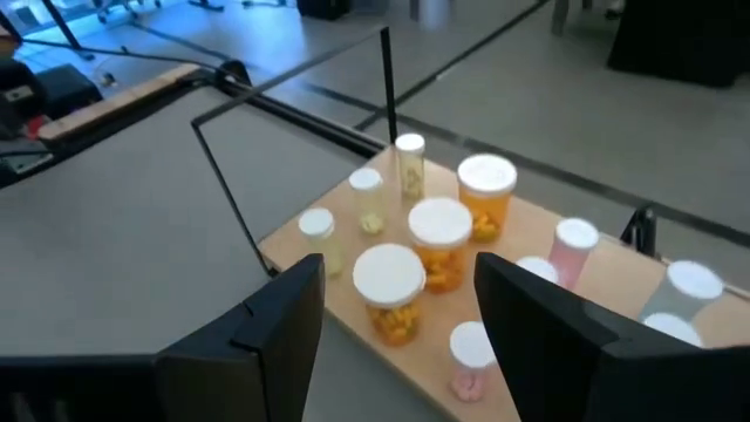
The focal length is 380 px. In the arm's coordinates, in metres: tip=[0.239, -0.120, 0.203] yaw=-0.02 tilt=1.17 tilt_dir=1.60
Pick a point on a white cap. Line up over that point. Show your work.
White cap: at (389, 276)
Going straight down, the gripper lands: below the image
Offset right in the image: about -0.015 m
Offset up in the image: about 0.077 m
Image right, in the arm's axes = (cos(yaw), sin(yaw)) = (cos(-0.02), sin(-0.02)) = (1.000, -0.020)
Image up, in the arm's axes = (-sin(yaw), cos(yaw)) = (0.020, 1.000)
Move = offset right * image right + offset up * image up = -0.015 * (1.000, -0.020) + 0.077 * (0.020, 1.000) = (-0.013, 0.077) m
Target = tip + move = (0.239, -0.120) + (-0.013, 0.077) = (0.226, -0.043) m
Length of the move = sqrt((-0.013)^2 + 0.077^2) = 0.078 m
Lined up to begin with (within 0.02 m)? 0.078 >= 0.02, so no
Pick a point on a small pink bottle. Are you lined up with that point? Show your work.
Small pink bottle: at (577, 233)
Going straight down, the gripper lands: below the image
Offset right in the image: about 0.110 m
Offset up in the image: about 0.104 m
Image right, in the arm's axes = (cos(yaw), sin(yaw)) = (cos(-0.02), sin(-0.02)) = (1.000, -0.020)
Image up, in the arm's axes = (-sin(yaw), cos(yaw)) = (0.020, 1.000)
Move = offset right * image right + offset up * image up = 0.110 * (1.000, -0.020) + 0.104 * (0.020, 1.000) = (0.112, 0.102) m
Target = tip + move = (0.239, -0.120) + (0.112, 0.102) = (0.351, -0.018) m
Length of the move = sqrt(0.112^2 + 0.102^2) = 0.151 m
Lined up (within 0.02 m)? 0.151 >= 0.02, so no
